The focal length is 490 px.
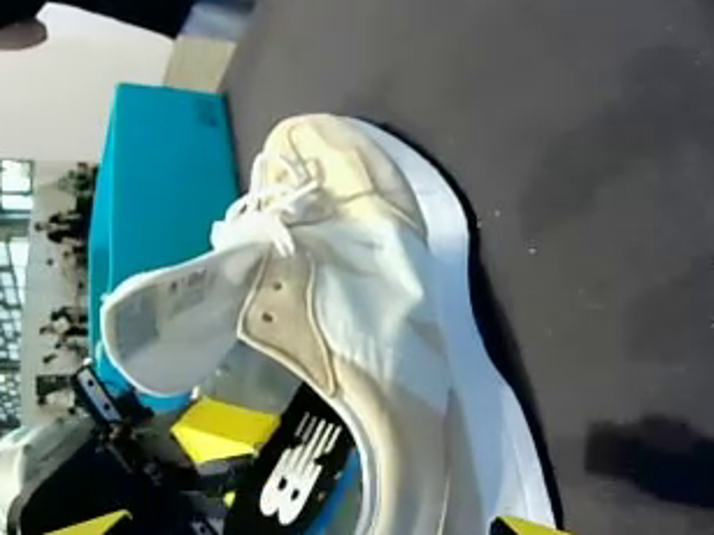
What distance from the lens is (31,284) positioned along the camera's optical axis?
223.50 inches

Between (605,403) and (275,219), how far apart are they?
155mm

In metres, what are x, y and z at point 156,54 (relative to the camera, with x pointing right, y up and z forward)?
(-2.113, 2.431, 4.736)

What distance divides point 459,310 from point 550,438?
70 millimetres

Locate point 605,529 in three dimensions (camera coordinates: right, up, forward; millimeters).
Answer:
(102, -98, 155)

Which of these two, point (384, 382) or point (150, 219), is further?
point (150, 219)

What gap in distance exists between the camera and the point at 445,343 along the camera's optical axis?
0.201 meters

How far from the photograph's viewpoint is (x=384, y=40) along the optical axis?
30.7 cm

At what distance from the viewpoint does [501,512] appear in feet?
0.555

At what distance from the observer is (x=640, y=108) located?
16.2 centimetres

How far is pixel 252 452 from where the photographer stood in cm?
18.1

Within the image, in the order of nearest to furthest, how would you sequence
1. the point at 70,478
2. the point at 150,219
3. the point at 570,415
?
the point at 570,415 < the point at 70,478 < the point at 150,219

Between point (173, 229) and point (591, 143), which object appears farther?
point (173, 229)

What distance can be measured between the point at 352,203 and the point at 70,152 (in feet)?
20.879

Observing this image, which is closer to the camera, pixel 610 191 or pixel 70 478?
pixel 610 191

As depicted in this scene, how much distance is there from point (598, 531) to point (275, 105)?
16.91 inches

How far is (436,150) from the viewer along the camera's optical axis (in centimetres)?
26.2

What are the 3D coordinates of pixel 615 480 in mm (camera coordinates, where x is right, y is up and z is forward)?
(102, -77, 157)

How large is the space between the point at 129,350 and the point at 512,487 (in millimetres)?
168

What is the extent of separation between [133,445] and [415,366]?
0.147 m

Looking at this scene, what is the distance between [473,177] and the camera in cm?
23.8

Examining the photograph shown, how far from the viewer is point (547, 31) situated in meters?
0.198

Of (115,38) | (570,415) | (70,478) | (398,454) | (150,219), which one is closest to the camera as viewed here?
(398,454)
